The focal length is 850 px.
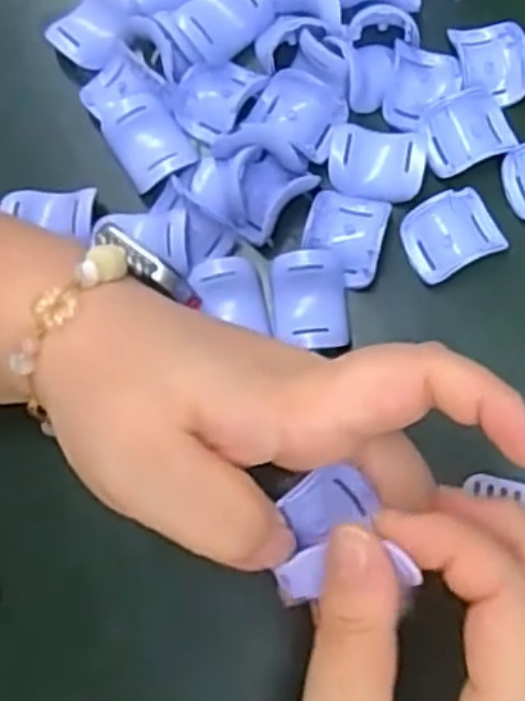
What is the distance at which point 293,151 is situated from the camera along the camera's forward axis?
34.4 cm

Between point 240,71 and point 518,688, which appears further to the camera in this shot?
point 240,71

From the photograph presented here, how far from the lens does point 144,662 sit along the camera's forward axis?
331 millimetres

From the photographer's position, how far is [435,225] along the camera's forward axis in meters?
0.335

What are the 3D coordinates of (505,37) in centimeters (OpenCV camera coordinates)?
(10.6, -13.6, 34.7)

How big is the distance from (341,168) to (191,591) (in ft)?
0.564

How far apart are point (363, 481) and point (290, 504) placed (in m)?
0.022

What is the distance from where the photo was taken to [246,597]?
331mm

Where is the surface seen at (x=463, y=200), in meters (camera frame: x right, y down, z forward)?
(0.082, -0.061, 0.335)

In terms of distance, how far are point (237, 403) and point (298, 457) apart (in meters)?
0.023

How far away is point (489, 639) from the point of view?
8.39 inches

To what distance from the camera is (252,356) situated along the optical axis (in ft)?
0.806

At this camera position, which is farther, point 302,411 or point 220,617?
point 220,617

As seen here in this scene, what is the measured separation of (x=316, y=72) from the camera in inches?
13.22

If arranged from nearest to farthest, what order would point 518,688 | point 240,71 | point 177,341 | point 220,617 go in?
point 518,688 → point 177,341 → point 220,617 → point 240,71

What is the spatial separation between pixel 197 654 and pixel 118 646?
0.029 meters

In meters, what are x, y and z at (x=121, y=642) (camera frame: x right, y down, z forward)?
(-0.049, 0.103, 0.333)

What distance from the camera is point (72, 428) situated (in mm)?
250

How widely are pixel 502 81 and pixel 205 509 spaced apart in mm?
229

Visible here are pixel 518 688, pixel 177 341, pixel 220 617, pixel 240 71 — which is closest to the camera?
pixel 518 688

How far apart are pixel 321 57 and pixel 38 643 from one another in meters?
0.245

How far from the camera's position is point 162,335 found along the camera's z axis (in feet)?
0.838
